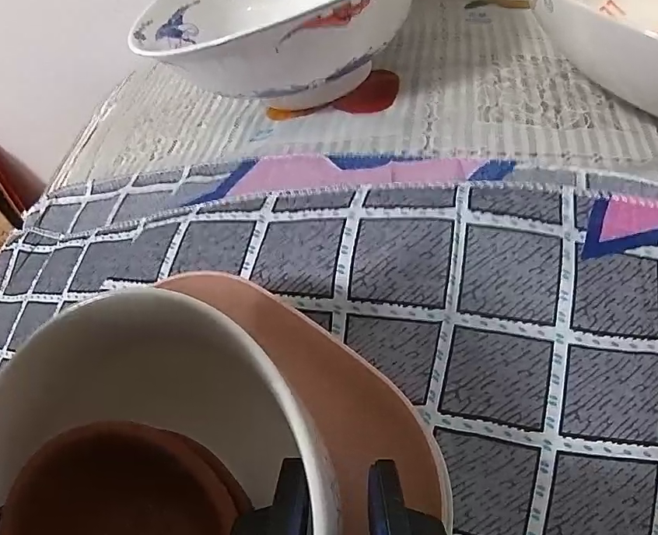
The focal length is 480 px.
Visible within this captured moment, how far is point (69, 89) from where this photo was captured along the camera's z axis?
0.460m

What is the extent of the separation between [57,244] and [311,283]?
0.665 feet

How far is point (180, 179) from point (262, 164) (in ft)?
0.192

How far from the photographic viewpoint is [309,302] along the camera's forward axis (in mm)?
185

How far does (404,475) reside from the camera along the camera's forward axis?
0.361ft

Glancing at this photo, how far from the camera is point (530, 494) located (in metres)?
0.130

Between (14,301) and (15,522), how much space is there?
21.5 centimetres

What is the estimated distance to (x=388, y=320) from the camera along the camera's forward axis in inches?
6.97

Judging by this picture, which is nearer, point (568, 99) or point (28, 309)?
point (568, 99)

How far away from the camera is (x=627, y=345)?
145mm

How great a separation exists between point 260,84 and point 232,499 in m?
0.199

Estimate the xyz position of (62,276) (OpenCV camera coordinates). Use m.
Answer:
(-0.160, 0.000, 0.258)

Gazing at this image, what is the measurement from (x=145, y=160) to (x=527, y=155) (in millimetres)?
238

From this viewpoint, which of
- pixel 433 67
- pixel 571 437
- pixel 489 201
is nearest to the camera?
pixel 571 437

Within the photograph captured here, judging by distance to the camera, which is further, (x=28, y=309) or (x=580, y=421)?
(x=28, y=309)

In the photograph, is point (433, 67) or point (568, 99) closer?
point (568, 99)

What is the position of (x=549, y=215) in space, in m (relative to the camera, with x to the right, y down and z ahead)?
(0.084, -0.023, 0.171)

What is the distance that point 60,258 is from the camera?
270mm

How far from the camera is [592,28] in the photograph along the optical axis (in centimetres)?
16.6

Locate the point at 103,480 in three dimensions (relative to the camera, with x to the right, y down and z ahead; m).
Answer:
(-0.062, 0.055, 0.111)

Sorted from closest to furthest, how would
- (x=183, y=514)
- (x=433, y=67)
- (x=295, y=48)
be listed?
(x=183, y=514)
(x=295, y=48)
(x=433, y=67)

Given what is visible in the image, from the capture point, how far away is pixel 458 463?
0.142 m

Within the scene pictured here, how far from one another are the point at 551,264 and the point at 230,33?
10.55 inches
